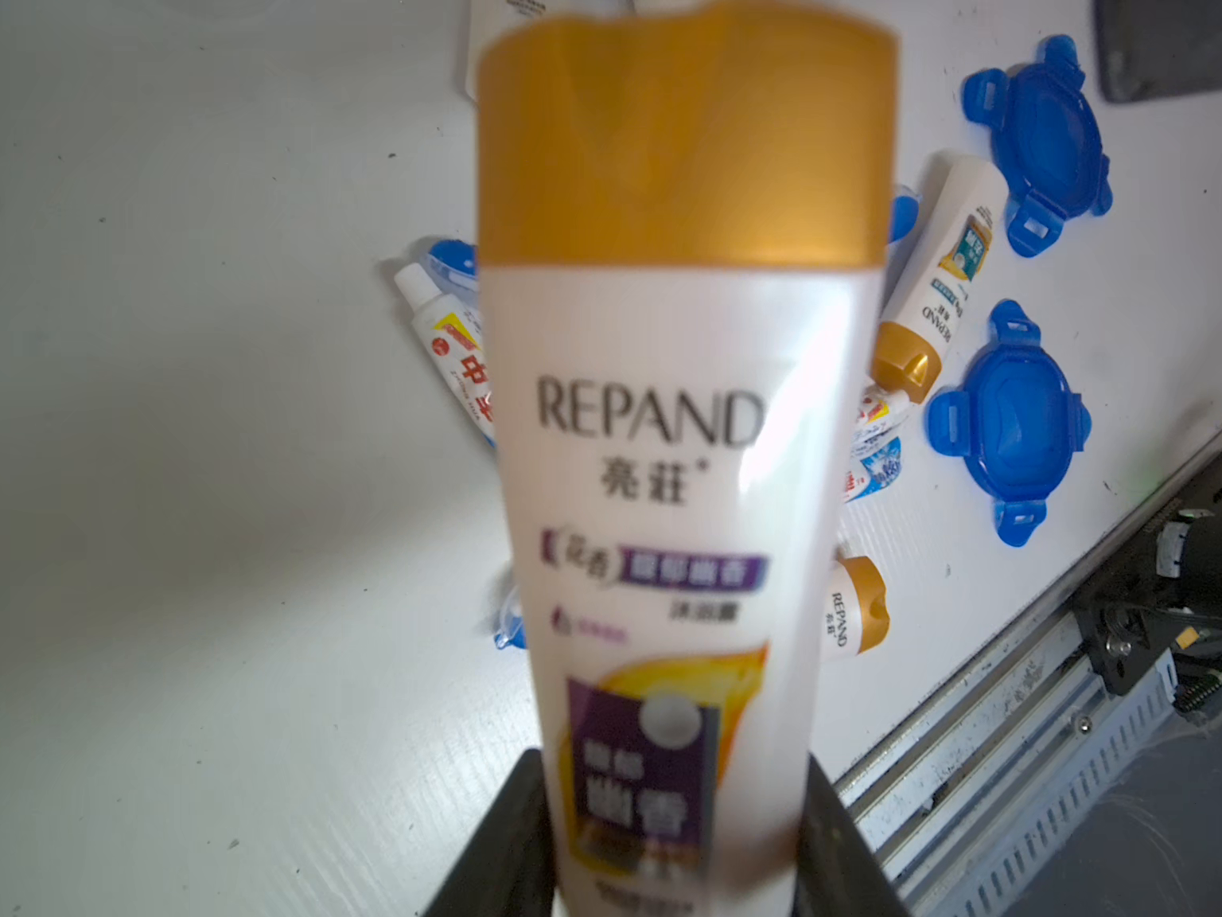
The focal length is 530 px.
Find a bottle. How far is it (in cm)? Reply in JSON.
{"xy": [929, 296], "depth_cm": 25.5}
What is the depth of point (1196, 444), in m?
0.372
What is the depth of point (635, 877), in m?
0.065
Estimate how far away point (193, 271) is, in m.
0.174
